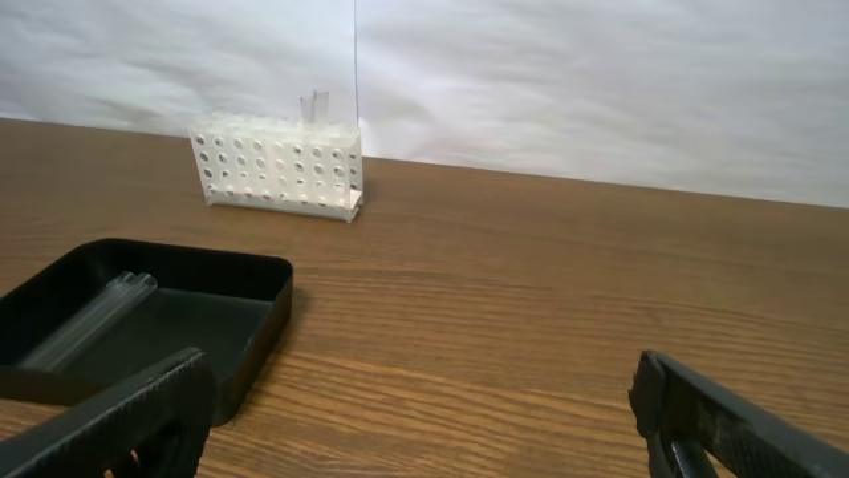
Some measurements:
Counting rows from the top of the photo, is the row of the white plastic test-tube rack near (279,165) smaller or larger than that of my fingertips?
Smaller.
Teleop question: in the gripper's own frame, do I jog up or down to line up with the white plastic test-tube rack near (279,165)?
Down.
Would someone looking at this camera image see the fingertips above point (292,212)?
No.
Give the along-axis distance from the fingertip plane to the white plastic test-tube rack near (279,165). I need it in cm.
38.2 cm.
